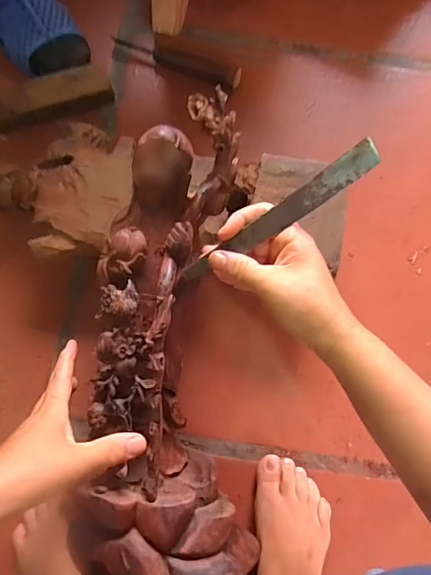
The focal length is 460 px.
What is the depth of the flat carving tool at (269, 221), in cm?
35.2
